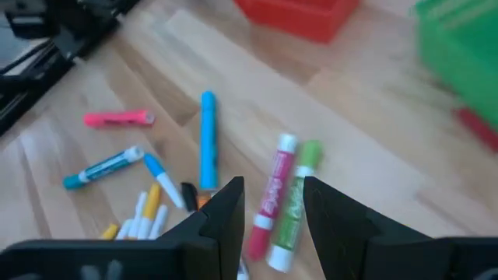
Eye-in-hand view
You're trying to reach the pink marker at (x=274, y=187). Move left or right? Right
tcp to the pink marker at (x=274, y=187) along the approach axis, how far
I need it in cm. 11.2 cm
